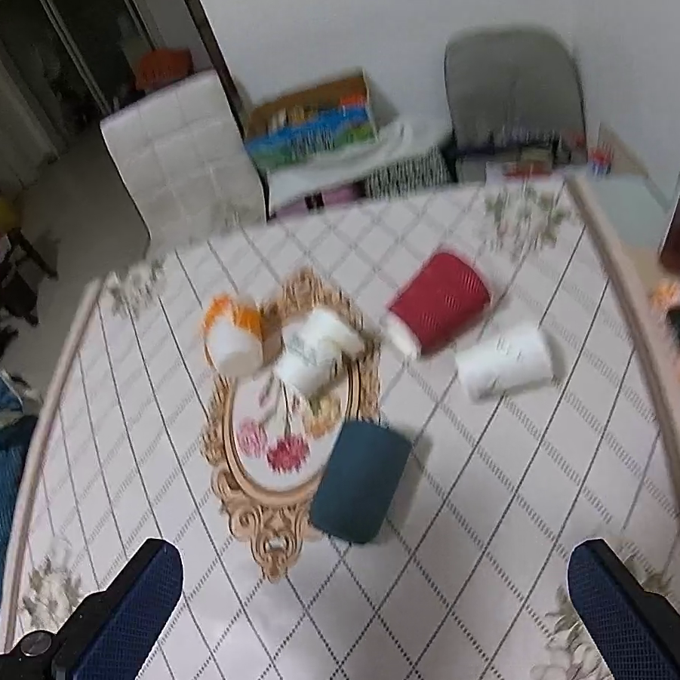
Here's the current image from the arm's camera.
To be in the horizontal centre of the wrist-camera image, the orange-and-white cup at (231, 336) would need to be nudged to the right.
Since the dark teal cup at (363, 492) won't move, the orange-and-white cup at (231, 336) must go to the right in the image to meet it.
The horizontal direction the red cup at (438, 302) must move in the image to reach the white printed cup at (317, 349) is left.
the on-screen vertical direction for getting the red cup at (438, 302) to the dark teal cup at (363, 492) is down
